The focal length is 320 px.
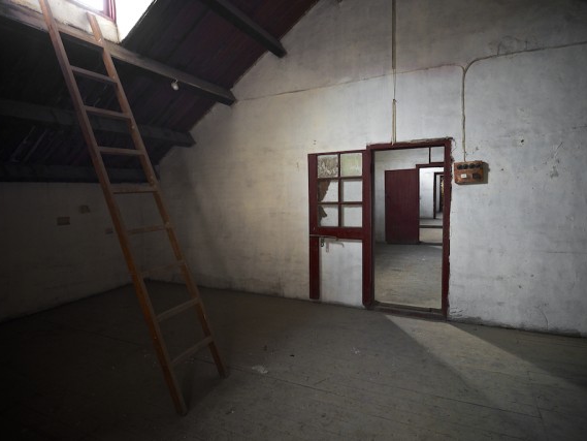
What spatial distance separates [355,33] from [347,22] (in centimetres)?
19

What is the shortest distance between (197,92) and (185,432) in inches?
148

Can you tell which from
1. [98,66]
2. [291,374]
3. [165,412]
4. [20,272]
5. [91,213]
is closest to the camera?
[165,412]

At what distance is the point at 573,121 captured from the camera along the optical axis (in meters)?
3.25

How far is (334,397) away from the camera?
247 cm

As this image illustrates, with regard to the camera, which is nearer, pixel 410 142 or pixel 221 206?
pixel 410 142

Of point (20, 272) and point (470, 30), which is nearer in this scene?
point (470, 30)

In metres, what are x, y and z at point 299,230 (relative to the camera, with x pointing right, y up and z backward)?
(0.08, -0.15, -4.55)

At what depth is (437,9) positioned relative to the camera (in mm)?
3624

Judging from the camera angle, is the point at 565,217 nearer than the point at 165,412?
No

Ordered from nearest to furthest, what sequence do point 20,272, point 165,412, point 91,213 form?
1. point 165,412
2. point 20,272
3. point 91,213

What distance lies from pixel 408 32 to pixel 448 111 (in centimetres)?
104

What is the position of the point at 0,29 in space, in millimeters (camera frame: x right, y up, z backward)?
(-2439, 1588, -2585)

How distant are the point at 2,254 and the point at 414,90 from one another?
5.50m

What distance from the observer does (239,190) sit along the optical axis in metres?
4.93

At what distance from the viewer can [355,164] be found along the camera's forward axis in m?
4.18

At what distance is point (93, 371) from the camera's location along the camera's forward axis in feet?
9.44

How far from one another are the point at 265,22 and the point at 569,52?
3.27 m

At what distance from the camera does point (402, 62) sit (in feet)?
12.5

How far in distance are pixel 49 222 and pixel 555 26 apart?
21.4 feet

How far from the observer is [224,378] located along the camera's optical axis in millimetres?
2732

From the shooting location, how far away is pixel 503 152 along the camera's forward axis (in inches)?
138

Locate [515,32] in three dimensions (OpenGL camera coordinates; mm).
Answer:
(2291, 1944, -3370)
